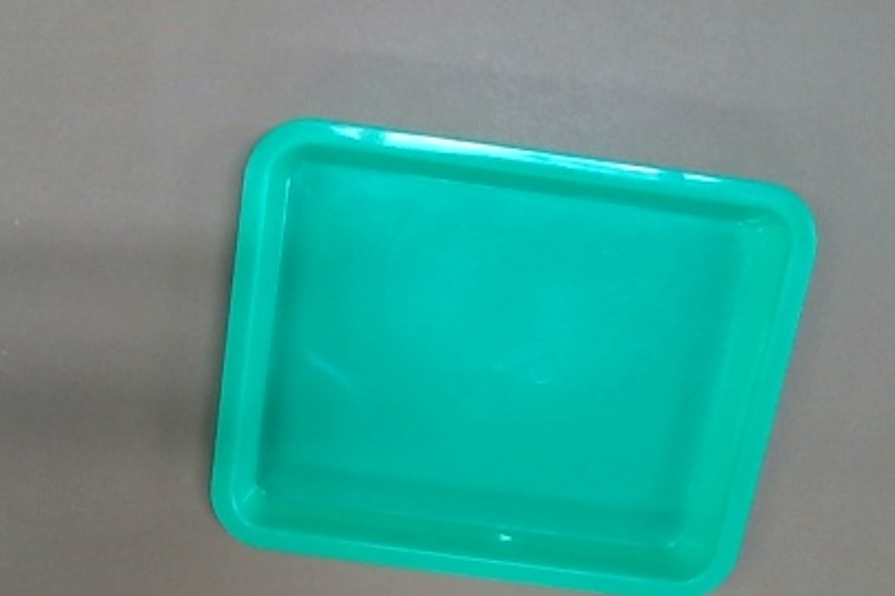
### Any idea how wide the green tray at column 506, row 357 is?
33.1cm

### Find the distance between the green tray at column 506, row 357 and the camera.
53.6cm

